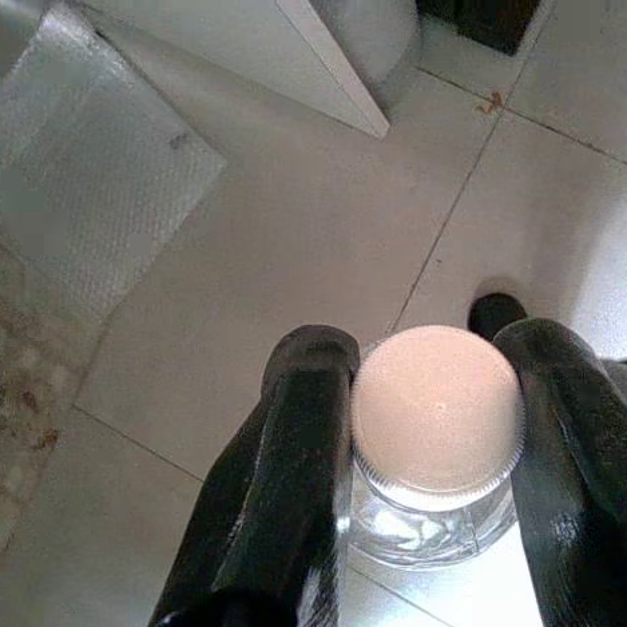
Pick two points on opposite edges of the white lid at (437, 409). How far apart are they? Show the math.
Actual span ~ 2.9 cm
Opposite edges: (437, 326), (437, 510)
Apparent span = 510 - 326 = 184 px
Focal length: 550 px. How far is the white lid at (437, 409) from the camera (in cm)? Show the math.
Distance = focal length * actual span / apparent span = 550 * 2.9 / 184 = 8.7 cm
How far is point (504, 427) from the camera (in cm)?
8.1
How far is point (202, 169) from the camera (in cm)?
66.3
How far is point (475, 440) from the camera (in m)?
0.08
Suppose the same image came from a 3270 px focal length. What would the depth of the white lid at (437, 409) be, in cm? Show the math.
Distance = focal length * actual span / apparent span = 3270 * 2.9 / 184 = 51.5 cm
